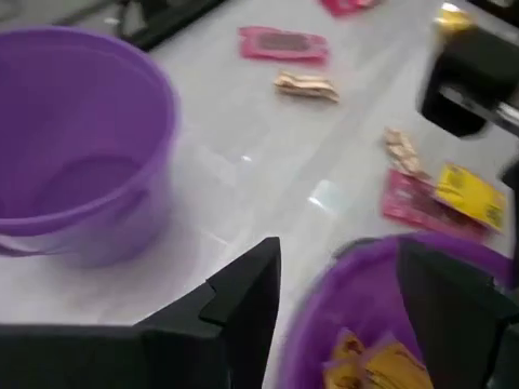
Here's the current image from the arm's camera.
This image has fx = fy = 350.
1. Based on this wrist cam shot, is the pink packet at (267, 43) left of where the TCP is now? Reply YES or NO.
YES
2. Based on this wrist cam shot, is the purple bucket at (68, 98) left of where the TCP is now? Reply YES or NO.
YES
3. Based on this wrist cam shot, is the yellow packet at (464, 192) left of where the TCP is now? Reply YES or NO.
NO
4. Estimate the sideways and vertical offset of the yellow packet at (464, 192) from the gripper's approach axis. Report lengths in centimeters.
15.5 right; 6.6 down
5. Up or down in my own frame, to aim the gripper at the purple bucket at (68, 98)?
up
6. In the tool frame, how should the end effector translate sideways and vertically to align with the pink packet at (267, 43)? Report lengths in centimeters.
6.2 left; 8.8 up
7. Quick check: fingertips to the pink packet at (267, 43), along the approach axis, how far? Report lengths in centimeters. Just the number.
37.8
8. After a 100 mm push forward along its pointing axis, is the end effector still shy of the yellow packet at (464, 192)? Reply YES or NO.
YES
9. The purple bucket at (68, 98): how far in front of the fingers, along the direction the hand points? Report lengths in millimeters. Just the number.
174
